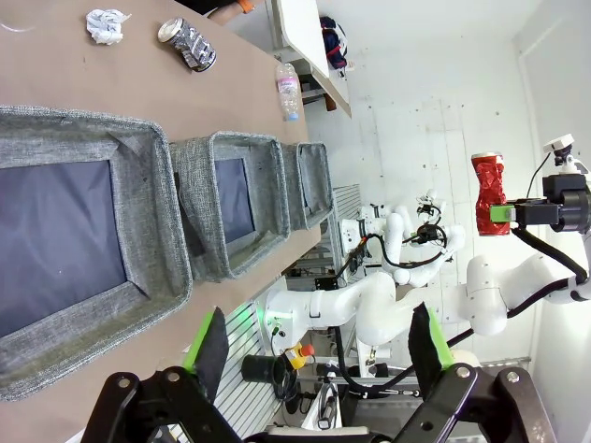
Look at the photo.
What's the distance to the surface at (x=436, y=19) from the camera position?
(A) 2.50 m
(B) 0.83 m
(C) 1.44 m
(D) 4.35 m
A
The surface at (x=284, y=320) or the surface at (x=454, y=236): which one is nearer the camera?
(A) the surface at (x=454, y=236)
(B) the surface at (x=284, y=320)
B
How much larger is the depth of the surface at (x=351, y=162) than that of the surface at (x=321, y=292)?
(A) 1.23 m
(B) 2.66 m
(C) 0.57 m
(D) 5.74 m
B
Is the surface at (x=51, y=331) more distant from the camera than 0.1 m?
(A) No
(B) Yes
B
